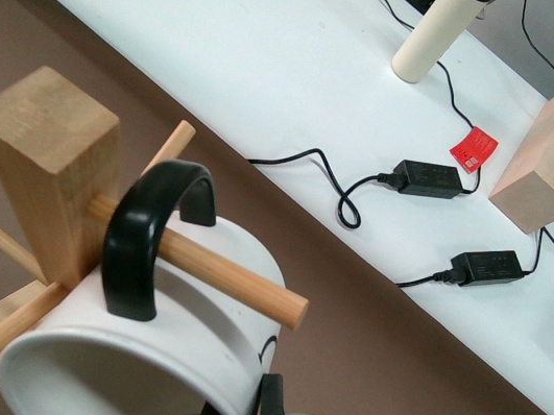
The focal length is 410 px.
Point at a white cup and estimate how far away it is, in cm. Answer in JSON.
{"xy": [95, 372], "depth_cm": 17.9}
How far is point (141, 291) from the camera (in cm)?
11.6
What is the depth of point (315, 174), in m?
0.586
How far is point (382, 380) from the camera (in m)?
0.488
